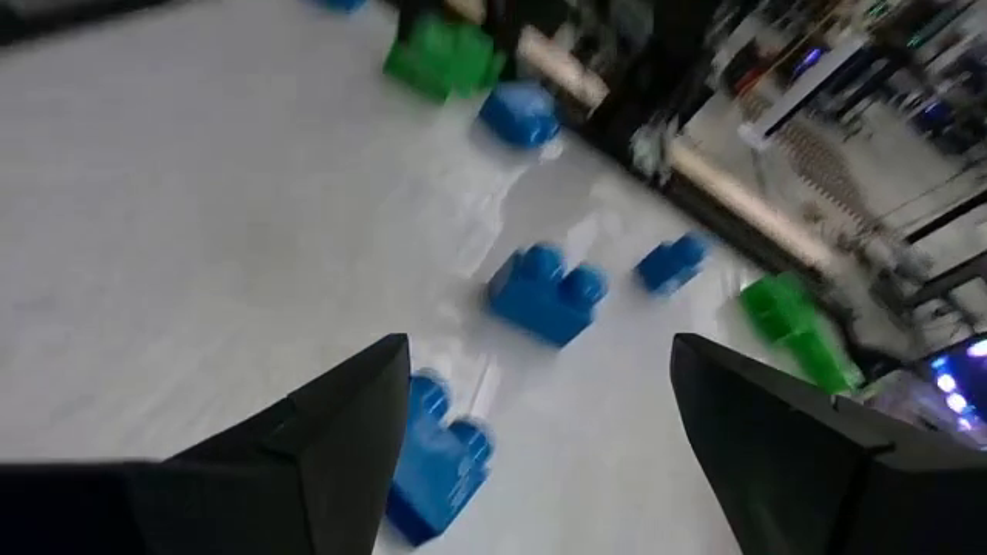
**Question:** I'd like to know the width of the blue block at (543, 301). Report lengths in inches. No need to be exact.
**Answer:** Approximately 3 inches.

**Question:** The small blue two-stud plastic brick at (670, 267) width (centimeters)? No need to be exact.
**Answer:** Approximately 4 centimeters.

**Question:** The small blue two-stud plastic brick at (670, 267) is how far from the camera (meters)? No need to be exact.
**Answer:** Approximately 0.43 meters.

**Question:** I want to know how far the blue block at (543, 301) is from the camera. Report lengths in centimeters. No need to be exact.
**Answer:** Approximately 32 centimeters.

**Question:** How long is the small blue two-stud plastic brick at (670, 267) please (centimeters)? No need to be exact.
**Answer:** Approximately 6 centimeters.

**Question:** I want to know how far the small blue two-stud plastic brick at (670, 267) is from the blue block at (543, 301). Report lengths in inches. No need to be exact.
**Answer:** Approximately 7 inches.

